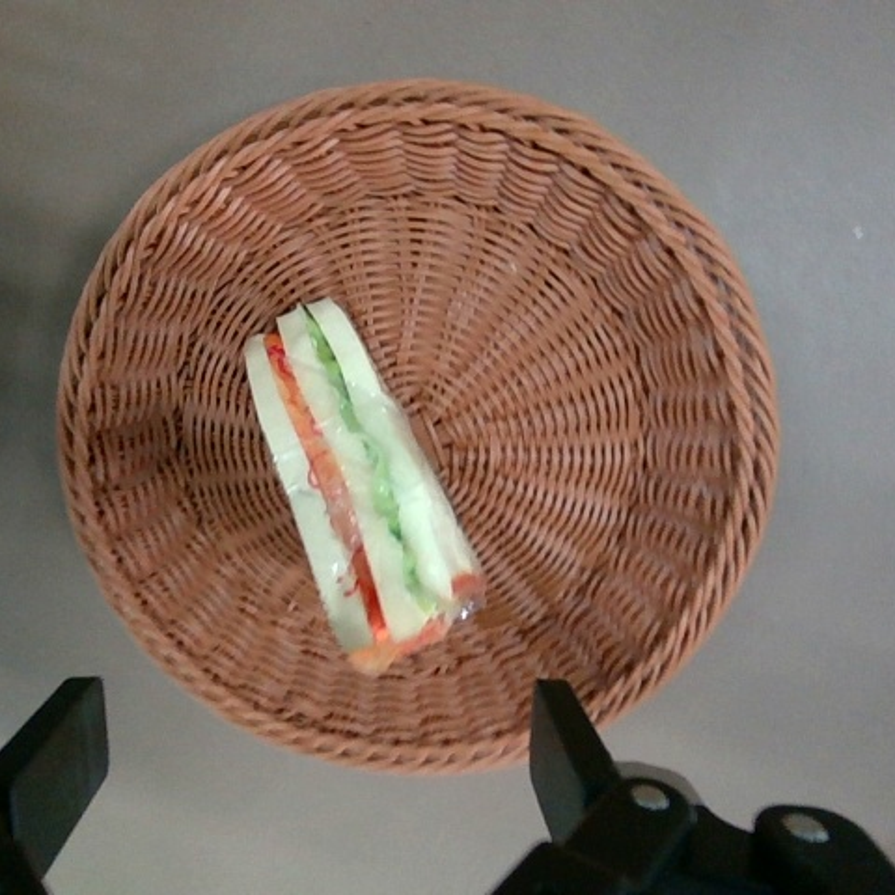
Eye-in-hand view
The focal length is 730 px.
Q1. To put the basket at (616, 373) dead centre, is aiming the camera a bit more to the left the correct fix? Return JSON.
A1. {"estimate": "no"}

Q2. With col = int(2 * x / width), which index would the basket at (616, 373) get, column 0 or column 1? Return JSON.
A2. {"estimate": "column 1"}

